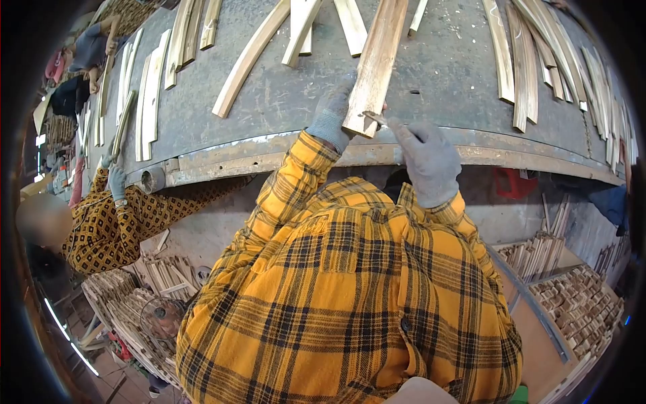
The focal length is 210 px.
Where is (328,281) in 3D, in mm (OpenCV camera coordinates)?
(0, 56, 159)

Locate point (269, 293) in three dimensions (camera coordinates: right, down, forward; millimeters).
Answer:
(-50, 69, 160)

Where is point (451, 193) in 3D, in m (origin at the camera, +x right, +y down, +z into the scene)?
(0.171, -0.024, 0.253)

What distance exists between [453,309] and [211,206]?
69.61 inches

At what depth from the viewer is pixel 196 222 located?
1.586 meters

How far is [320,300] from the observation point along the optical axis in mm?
149

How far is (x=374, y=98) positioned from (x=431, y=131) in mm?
90

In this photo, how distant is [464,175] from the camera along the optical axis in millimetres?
1155

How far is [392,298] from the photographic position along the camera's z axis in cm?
15.7

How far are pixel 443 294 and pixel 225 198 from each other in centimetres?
163.3

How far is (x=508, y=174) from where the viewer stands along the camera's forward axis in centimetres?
82.4

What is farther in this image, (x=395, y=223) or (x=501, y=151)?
(x=501, y=151)

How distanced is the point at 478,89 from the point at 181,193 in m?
1.145

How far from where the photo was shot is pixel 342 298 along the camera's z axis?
150mm

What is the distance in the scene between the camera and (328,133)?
24.5cm

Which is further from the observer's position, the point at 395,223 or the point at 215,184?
the point at 215,184

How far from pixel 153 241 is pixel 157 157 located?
2.049 m

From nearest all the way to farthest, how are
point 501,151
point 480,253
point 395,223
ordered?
point 395,223 < point 480,253 < point 501,151

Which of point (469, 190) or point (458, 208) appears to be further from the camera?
point (469, 190)

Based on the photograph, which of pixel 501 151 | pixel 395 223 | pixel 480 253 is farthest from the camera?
pixel 501 151

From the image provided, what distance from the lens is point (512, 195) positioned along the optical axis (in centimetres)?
89.8

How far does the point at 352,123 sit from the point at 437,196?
5.90 inches

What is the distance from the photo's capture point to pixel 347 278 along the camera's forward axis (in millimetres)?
161
